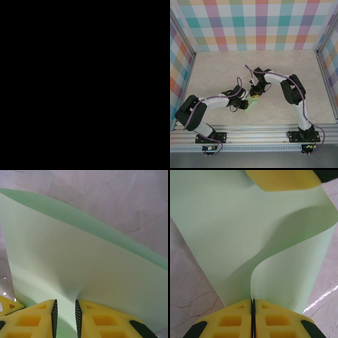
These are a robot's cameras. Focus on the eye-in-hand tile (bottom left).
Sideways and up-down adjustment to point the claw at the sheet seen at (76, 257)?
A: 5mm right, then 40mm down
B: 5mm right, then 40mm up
B
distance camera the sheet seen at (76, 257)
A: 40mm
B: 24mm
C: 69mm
C
